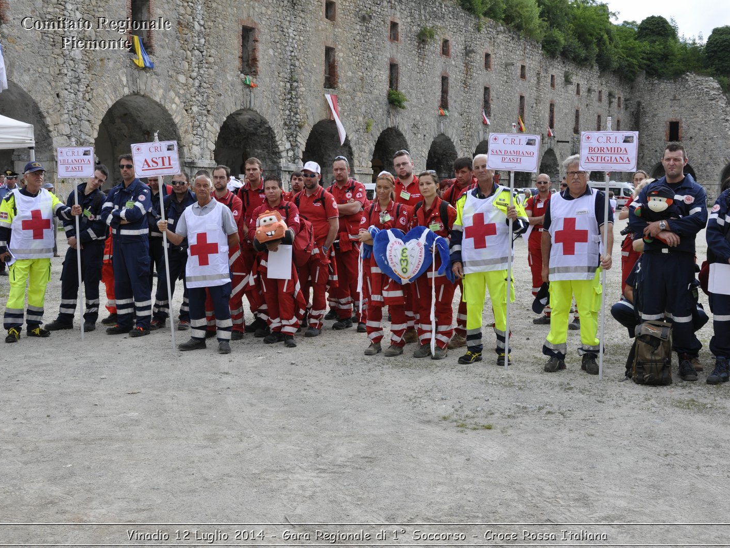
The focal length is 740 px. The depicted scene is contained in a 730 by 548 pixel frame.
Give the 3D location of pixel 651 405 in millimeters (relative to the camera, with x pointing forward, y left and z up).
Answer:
(5318, -2072, -949)

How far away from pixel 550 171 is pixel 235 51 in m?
28.6

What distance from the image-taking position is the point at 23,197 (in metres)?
7.88

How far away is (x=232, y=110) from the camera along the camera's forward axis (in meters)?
22.5

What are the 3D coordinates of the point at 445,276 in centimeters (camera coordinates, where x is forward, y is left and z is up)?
(684, -75, -2)

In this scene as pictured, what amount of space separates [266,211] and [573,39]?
136 ft

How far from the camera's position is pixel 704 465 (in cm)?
412

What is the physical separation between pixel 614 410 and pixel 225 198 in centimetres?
476

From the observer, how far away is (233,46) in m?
22.3

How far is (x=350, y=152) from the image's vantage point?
27.5m

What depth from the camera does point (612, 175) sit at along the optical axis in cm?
5357

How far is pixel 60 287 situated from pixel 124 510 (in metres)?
9.09

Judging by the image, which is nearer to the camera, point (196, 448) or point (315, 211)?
point (196, 448)

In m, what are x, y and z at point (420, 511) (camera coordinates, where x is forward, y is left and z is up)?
(3.55, -0.27, -1.14)

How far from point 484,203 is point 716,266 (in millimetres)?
1967

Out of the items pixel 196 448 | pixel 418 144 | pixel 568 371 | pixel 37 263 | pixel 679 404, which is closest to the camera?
pixel 196 448

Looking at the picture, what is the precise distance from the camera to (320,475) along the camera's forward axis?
400 cm

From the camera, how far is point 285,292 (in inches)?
296

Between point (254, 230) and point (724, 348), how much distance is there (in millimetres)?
4604

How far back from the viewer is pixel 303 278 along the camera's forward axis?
26.4 ft

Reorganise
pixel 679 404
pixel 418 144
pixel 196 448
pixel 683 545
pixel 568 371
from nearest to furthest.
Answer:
pixel 683 545 → pixel 196 448 → pixel 679 404 → pixel 568 371 → pixel 418 144

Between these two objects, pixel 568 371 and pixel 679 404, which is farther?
pixel 568 371

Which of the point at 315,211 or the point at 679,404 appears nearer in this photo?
the point at 679,404
